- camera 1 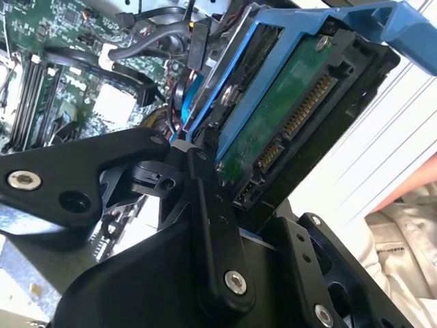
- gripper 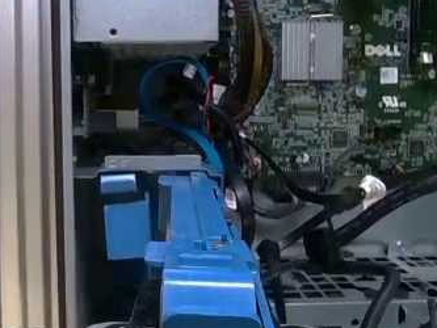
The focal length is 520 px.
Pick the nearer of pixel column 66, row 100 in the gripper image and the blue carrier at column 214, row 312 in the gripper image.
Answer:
The blue carrier at column 214, row 312 in the gripper image.
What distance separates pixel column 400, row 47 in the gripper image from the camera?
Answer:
0.387 meters.
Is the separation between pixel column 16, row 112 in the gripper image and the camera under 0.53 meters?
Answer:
Yes.
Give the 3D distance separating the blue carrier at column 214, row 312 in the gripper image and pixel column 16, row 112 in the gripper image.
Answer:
0.311 meters.
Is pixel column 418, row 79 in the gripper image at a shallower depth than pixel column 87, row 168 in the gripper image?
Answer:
No.
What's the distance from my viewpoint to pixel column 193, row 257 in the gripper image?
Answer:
0.127 meters.
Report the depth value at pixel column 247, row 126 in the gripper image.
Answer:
0.377 meters.
